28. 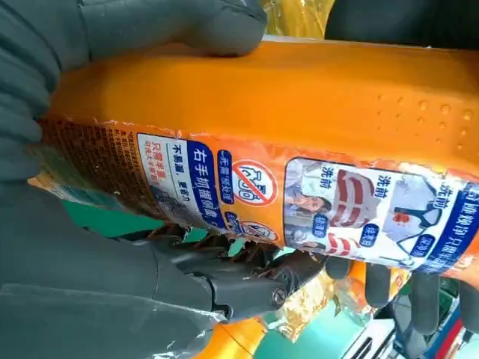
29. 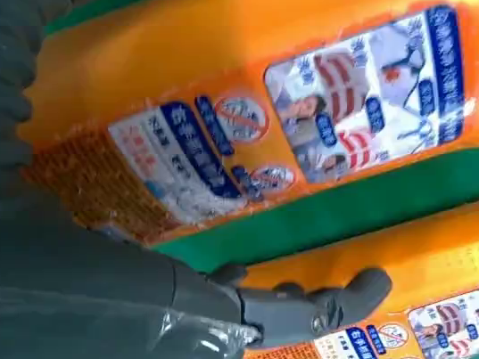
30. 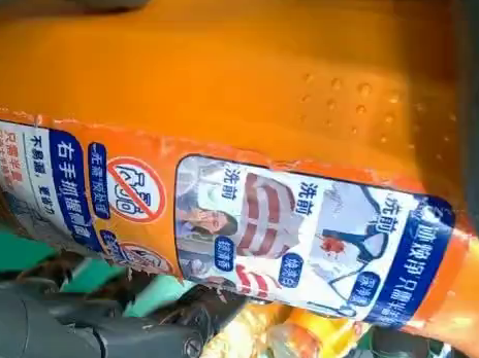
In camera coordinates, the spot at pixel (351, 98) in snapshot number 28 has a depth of 88 mm.
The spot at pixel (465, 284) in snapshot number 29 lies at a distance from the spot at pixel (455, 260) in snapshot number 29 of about 15 mm.
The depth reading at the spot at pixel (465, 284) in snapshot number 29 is 211 mm.
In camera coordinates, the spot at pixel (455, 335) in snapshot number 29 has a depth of 223 mm.
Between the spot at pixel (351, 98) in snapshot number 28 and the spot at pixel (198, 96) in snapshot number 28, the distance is 47 mm.
